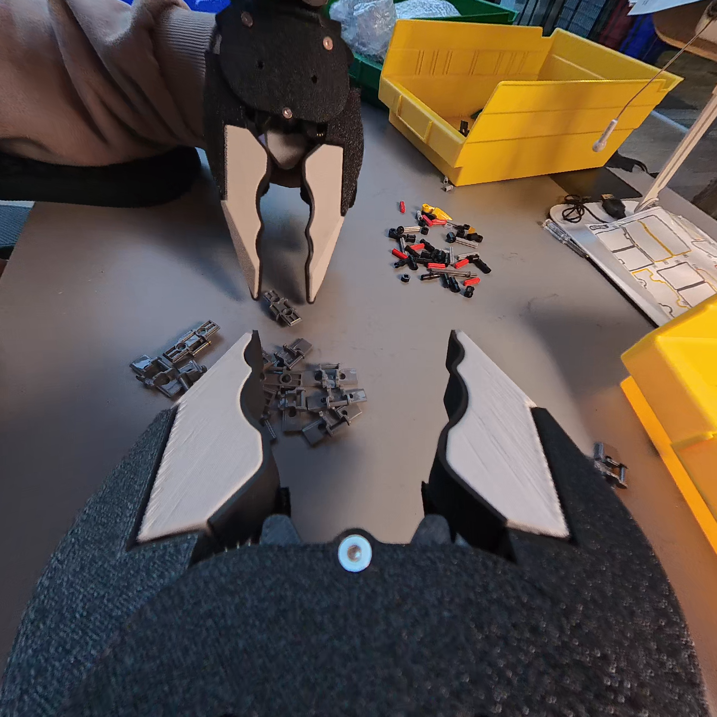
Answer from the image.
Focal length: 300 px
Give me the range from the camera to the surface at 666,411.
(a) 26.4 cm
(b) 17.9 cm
(b) 17.9 cm
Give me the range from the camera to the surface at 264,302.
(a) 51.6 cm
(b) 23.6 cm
(b) 23.6 cm
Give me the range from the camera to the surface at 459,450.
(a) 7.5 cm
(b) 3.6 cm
(a) 7.5 cm
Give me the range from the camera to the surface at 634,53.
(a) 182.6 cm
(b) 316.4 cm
(b) 316.4 cm
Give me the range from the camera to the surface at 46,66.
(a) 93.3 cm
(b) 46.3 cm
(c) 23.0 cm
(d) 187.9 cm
(c) 23.0 cm
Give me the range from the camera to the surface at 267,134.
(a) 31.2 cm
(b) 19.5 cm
(b) 19.5 cm
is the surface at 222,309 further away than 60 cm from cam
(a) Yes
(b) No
(b) No
